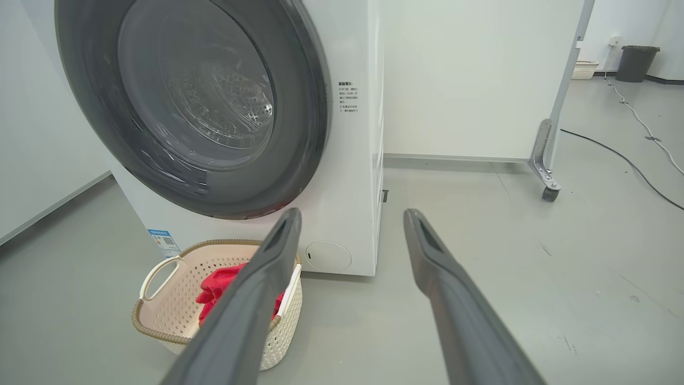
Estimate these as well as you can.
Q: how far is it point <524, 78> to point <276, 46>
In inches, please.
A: About 32.2 in.
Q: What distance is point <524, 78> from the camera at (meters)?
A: About 0.800 m.
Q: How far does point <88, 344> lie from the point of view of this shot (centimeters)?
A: About 54.1 cm.
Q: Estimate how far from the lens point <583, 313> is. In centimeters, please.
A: About 53.3 cm.
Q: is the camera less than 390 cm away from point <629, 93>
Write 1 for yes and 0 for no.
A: 1
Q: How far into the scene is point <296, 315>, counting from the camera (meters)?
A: About 0.518 m.
